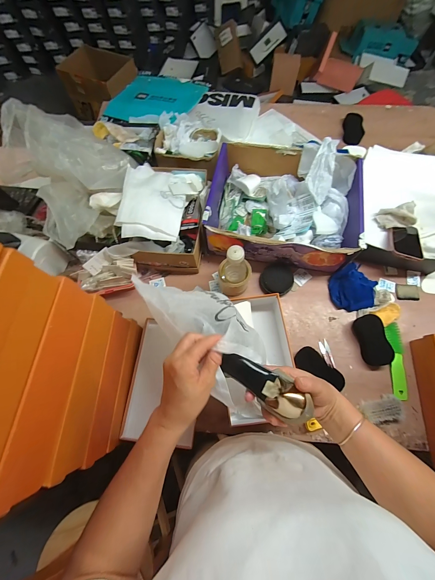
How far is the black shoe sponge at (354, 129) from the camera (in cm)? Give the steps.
Edges: (353, 112), (353, 145)
Physical size ≈ 12.4 cm
Size in pixels = 145 − 112 = 33 px
Focal length ≈ 250 px
Distance from the camera = focal length × physical size / size in pixels = 250 × 12.4 / 33 = 93.9 cm
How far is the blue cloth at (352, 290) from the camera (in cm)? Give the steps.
Edges: (352, 261), (352, 312)
Physical size ≈ 14.1 cm
Size in pixels = 312 − 261 = 51 px
Distance from the camera = focal length × physical size / size in pixels = 250 × 14.1 / 51 = 69.1 cm
